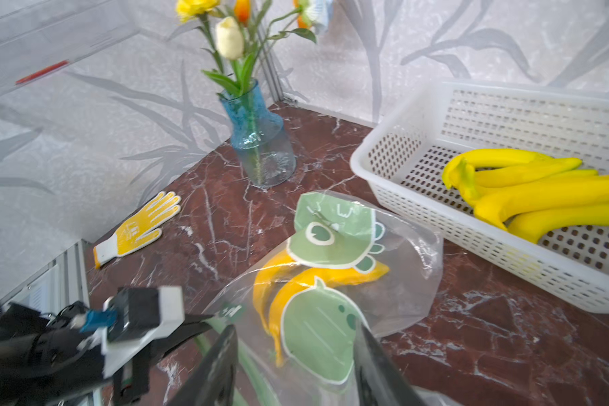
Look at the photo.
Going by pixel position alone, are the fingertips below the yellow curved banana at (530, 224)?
Yes.

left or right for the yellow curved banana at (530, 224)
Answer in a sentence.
That's right.

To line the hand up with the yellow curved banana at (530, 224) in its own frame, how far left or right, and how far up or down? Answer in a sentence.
Shift 0.300 m right and 0.063 m down.

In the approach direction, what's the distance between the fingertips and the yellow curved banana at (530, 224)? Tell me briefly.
About 0.190 m.

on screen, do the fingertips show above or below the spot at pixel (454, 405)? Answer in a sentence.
The fingertips appear above the spot at pixel (454, 405) in the 2D image.

